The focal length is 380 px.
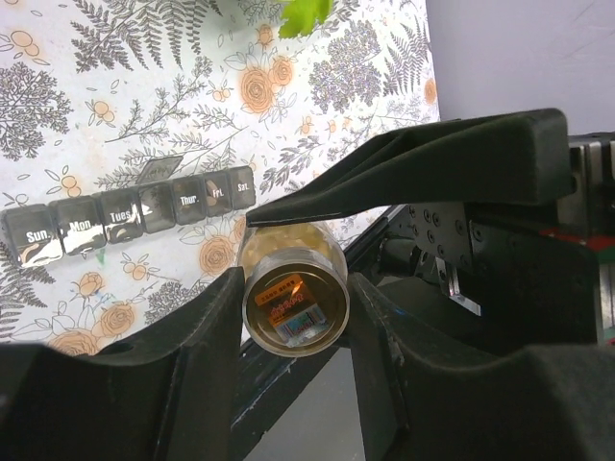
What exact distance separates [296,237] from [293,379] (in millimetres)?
376

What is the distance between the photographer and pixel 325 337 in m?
0.142

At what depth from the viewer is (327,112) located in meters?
0.456

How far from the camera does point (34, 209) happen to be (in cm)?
24.4

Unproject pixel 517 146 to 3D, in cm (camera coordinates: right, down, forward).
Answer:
(5.3, -2.1, 9.1)

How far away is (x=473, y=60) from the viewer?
61.1 cm

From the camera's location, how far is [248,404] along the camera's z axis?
1.429 feet

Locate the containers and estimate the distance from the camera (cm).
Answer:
(130,214), 28.7 cm

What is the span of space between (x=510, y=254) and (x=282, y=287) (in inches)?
3.10

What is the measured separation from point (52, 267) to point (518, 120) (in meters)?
0.305

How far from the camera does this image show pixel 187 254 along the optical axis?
35.3 cm

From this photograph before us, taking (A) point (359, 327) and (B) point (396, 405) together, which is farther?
(A) point (359, 327)

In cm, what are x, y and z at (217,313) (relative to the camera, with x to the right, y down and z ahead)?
(-2.1, 2.1, 9.8)

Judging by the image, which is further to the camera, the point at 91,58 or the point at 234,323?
the point at 91,58

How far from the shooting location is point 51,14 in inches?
9.99

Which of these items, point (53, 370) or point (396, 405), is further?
point (396, 405)

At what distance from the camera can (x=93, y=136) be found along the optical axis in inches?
11.13

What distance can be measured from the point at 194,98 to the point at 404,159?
26.7cm
